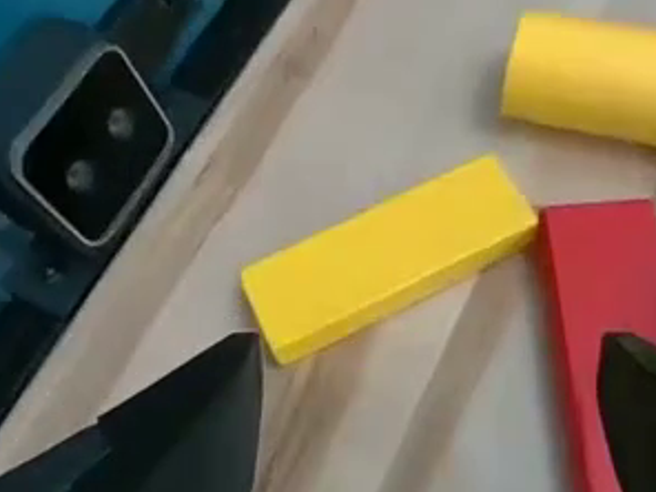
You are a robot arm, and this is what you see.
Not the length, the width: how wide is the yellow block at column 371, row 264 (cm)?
2.7 centimetres
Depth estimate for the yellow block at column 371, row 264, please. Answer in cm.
18.2 centimetres
